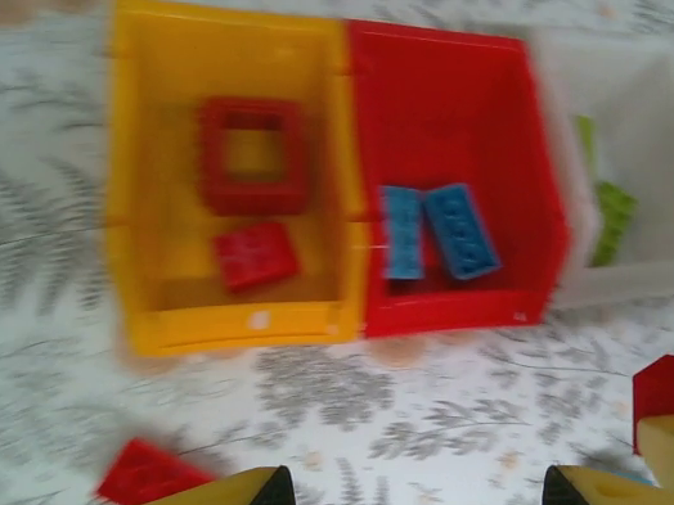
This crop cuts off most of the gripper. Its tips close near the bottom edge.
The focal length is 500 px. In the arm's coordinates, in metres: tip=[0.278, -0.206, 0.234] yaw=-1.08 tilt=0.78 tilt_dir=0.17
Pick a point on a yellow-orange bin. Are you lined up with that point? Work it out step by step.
Yellow-orange bin: at (178, 54)
Spot straight below the gripper: (307, 465)
Error right in the picture ~ -0.087 m
Error up in the picture ~ 0.221 m
Picture right, in the arm's axes = (cos(yaw), sin(yaw)) = (cos(-1.08), sin(-1.08)) = (0.471, -0.882)
Picture up, in the arm's axes = (-sin(yaw), cos(yaw)) = (0.882, 0.471)
Move = error right * picture right + error up * picture up = -0.087 * (0.471, -0.882) + 0.221 * (0.882, 0.471) = (0.154, 0.181) m
Target = tip + move = (0.278, -0.206) + (0.154, 0.181) = (0.432, -0.025) m
Length of the move = sqrt(0.154**2 + 0.181**2) = 0.238 m
Lined up (within 0.02 m)? 0.238 >= 0.02, so no
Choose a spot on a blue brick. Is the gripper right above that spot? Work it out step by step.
Blue brick: at (466, 247)
Spot straight below the gripper: (307, 465)
Error right in the picture ~ 0.095 m
Error up in the picture ~ 0.137 m
Picture right, in the arm's axes = (cos(yaw), sin(yaw)) = (cos(-1.08), sin(-1.08)) = (0.471, -0.882)
Picture up, in the arm's axes = (-sin(yaw), cos(yaw)) = (0.882, 0.471)
Move = error right * picture right + error up * picture up = 0.095 * (0.471, -0.882) + 0.137 * (0.882, 0.471) = (0.166, -0.019) m
Target = tip + move = (0.278, -0.206) + (0.166, -0.019) = (0.444, -0.225) m
Length of the move = sqrt(0.166**2 + (-0.019)**2) = 0.167 m
Lined up (within 0.02 m)? 0.167 >= 0.02, so no
